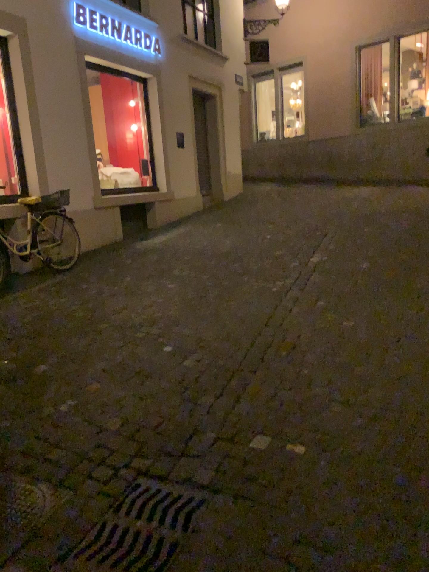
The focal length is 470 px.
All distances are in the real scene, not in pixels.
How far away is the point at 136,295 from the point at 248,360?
179cm

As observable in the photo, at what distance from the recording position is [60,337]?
3.75 m

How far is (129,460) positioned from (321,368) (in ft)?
4.28

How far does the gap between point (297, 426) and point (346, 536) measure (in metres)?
0.72

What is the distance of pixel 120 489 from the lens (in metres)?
2.10

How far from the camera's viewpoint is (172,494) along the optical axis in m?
2.05

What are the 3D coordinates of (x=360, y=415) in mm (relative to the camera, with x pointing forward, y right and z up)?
(2383, 738, -686)

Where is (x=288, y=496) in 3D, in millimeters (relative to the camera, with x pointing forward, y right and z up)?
(1921, 304, -880)

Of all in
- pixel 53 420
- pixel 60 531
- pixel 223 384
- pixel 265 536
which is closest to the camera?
pixel 265 536

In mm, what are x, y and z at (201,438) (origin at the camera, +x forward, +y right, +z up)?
(2410, -63, -807)

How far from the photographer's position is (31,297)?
4.73 m

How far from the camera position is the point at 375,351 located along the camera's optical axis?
3076 millimetres

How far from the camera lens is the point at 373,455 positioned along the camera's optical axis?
2.08 m

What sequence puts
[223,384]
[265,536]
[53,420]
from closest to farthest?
[265,536] < [53,420] < [223,384]

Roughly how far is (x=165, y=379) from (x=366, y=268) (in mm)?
2839

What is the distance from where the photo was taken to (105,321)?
4.02m

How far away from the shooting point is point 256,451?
7.34ft

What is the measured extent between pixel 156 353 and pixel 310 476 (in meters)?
1.66

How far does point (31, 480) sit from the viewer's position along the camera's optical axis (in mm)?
2193

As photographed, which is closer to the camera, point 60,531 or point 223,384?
point 60,531

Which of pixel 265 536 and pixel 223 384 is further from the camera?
pixel 223 384

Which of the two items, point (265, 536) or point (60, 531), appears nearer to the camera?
point (265, 536)

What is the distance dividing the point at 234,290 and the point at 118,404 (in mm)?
2142
